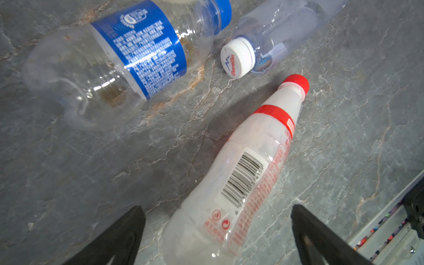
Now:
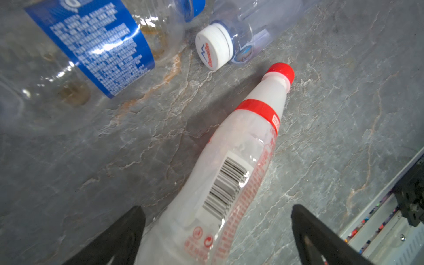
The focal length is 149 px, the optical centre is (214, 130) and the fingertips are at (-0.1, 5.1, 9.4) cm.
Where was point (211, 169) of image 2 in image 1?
[230, 162]
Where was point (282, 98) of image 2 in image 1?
[296, 105]
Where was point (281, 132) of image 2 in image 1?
[294, 138]
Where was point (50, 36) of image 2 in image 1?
[113, 47]
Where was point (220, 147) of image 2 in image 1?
[238, 144]
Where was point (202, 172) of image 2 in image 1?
[221, 165]
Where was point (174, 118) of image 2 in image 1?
[196, 120]
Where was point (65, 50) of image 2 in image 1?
[123, 59]
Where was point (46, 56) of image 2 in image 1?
[109, 64]
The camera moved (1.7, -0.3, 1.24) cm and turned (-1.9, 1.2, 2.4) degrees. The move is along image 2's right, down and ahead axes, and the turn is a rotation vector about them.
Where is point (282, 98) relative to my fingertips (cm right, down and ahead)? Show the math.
Same point in image 1: (296, 105)
Lens distortion: small, but non-square pixels can throw off triangulation
Estimated depth ~ 14.4 cm
Right of the camera ~ 6.5 cm
Down from the camera ~ -2.9 cm
From the fingertips = (right, down, depth) - fingertips = (6.5, -2.9, 14.4) - (-0.1, 5.1, 9.4) = (6.6, -8.0, 5.0) cm
Is that point where the fingertips would close? no
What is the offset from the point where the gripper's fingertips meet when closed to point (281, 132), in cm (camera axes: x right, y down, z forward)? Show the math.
Same point in image 1: (294, 138)
Lens distortion: small
Corrected for the turn = (294, 138) rotated by (1.9, -1.2, -2.4) degrees = (290, 130)
Shift in x = 290 - 281 = 9 px, too small to triangulate
Estimated depth ~ 18.5 cm
Right of the camera = (x - centre x) * depth / focal length = (281 - 214) * 18.5 / 149 = 8.3 cm
Down from the camera = (y - centre y) * depth / focal length = (132 - 130) * 18.5 / 149 = 0.2 cm
From the fingertips = (right, down, depth) - fingertips = (8.3, 0.2, 18.5) - (-0.1, 5.1, 9.4) = (8.4, -4.9, 9.1) cm
Is that point where the fingertips would close? no
